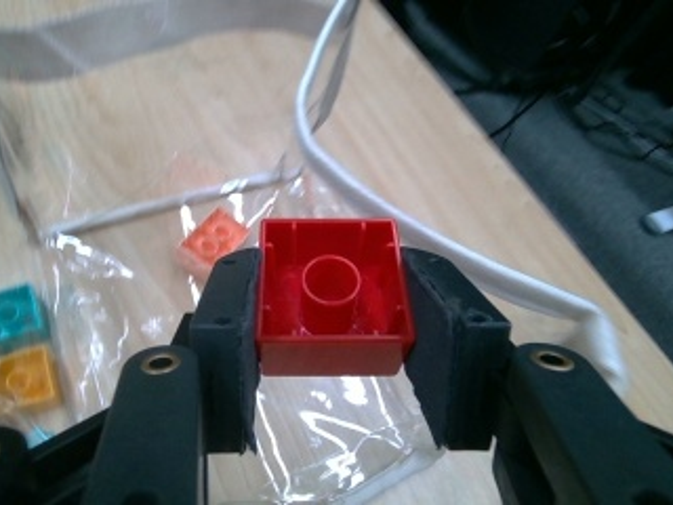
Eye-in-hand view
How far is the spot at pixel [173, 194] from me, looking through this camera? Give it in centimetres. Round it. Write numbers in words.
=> Thirty-five centimetres
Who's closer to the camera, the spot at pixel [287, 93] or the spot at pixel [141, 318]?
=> The spot at pixel [141, 318]
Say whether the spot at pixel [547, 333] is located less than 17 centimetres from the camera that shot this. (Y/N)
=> N
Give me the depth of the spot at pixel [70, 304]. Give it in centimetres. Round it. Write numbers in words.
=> Twenty-eight centimetres
